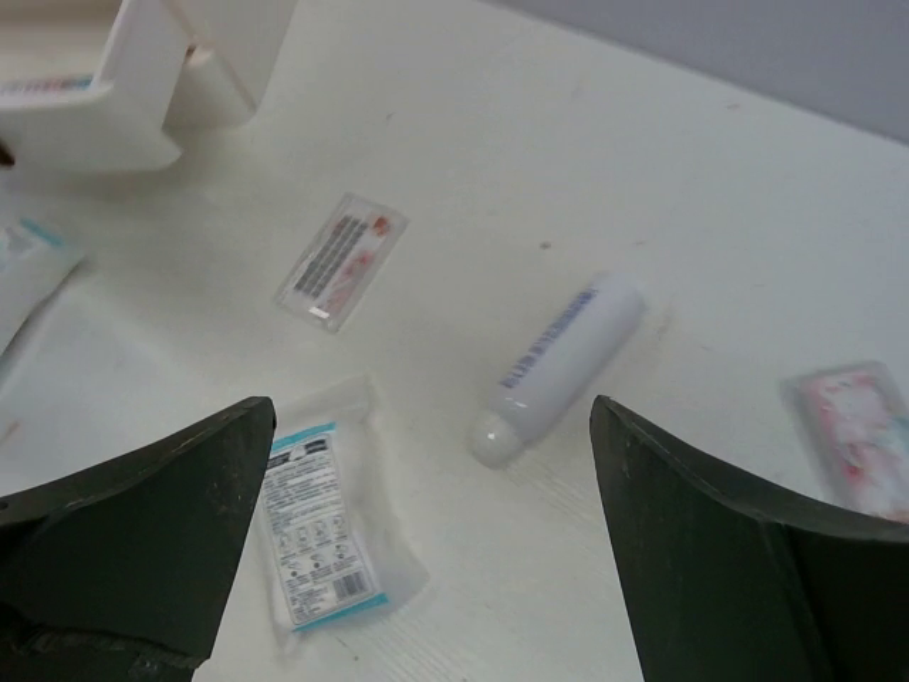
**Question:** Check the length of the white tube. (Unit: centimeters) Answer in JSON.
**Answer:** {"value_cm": 17.3}

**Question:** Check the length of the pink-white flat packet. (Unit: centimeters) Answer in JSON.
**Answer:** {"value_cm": 12.5}

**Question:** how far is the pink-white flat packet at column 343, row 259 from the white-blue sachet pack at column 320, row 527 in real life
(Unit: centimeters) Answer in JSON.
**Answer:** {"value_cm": 23.4}

